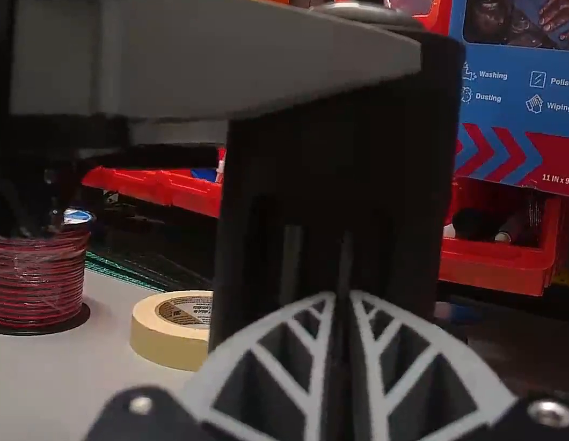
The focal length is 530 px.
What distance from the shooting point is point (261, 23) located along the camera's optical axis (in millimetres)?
100

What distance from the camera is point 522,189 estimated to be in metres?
0.378

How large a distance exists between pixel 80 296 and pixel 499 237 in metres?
0.340

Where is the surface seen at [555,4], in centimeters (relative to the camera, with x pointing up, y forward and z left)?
(13.0, 28.4, -16.3)

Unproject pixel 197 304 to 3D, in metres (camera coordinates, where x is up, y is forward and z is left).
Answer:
(-0.073, 0.466, 0.076)

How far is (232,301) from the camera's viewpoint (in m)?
0.133

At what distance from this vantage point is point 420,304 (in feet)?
0.411

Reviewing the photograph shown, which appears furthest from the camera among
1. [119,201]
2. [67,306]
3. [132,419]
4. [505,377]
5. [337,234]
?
[119,201]

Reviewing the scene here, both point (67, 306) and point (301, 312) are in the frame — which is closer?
point (301, 312)

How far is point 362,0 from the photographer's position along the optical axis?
12.8 centimetres

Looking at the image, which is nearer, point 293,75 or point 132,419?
point 132,419

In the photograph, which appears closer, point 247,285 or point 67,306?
point 247,285

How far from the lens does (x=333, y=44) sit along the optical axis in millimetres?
100

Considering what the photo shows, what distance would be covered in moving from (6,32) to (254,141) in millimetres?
57

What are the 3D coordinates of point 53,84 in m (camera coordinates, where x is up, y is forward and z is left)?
(0.027, 0.104, 0.047)

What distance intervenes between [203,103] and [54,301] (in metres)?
0.370

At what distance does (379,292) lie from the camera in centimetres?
12.4

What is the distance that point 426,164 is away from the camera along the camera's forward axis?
0.117 m

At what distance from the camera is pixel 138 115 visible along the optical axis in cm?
10.6

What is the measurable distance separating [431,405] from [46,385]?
315 mm

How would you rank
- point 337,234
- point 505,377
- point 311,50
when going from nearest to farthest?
point 311,50
point 337,234
point 505,377

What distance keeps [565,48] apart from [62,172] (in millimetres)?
285

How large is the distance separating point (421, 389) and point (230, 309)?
59mm
